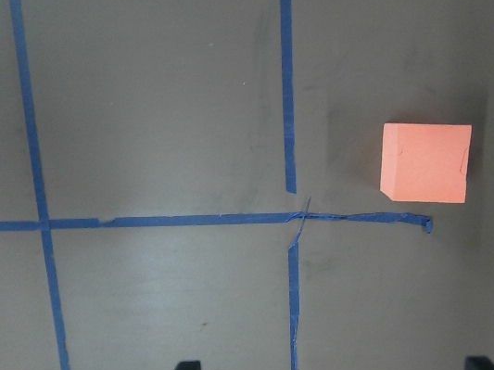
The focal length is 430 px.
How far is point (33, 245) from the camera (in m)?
0.436
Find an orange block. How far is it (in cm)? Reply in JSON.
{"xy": [424, 156], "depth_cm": 35.4}
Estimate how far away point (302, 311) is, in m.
0.447
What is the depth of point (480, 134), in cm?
40.7
